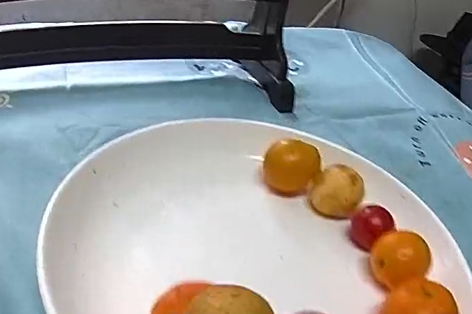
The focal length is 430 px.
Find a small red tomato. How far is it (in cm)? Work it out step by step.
Location: (372, 221)
Opposite edges: (352, 241), (386, 210)
Apparent size = sqrt((386 - 352)^2 + (241 - 210)^2) = 46 px
Actual size ≈ 3.1 cm
Depth = focal length * actual size / apparent size = 430 * 3.1 / 46 = 29.0 cm
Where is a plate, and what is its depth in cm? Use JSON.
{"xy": [167, 206], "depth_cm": 28.0}
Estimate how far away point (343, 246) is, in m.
0.281
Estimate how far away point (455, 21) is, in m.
1.186
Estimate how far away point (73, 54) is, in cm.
38.1
